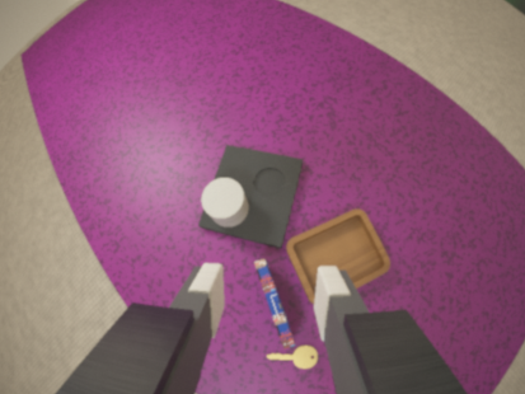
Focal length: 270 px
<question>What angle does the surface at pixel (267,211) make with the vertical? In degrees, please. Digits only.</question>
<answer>90</answer>
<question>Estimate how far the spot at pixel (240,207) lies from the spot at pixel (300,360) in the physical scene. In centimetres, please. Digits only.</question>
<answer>17.0</answer>
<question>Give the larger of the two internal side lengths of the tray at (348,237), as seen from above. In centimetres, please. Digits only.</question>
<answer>8.1</answer>
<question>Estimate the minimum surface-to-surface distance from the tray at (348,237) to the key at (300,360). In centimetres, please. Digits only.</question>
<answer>4.5</answer>
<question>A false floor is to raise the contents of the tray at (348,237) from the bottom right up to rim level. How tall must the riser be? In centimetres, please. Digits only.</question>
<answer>1.2</answer>
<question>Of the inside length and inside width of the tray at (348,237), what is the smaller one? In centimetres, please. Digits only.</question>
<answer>6.3</answer>
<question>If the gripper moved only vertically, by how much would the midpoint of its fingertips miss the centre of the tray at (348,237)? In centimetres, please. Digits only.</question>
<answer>7.1</answer>
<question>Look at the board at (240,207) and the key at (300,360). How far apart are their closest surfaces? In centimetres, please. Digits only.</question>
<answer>10.7</answer>
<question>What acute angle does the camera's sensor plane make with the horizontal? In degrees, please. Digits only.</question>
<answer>21</answer>
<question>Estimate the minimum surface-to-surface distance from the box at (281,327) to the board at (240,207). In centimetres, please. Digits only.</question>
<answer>1.9</answer>
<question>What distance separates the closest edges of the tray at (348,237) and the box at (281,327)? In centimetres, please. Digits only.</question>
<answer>2.4</answer>
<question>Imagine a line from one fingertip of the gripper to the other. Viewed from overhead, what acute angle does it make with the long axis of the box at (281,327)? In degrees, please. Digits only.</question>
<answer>69</answer>
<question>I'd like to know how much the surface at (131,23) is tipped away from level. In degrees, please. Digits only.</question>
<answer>0</answer>
